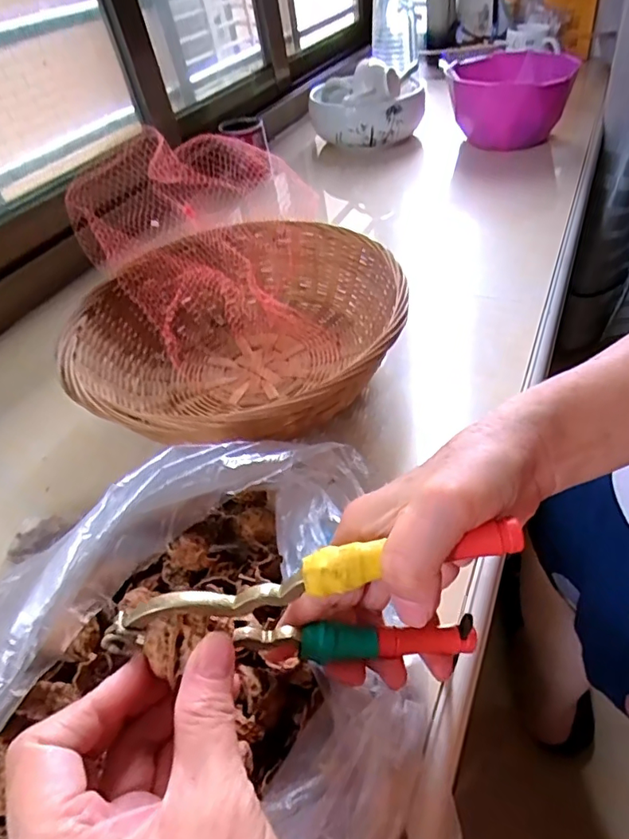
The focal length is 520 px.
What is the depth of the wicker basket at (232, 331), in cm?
43.2
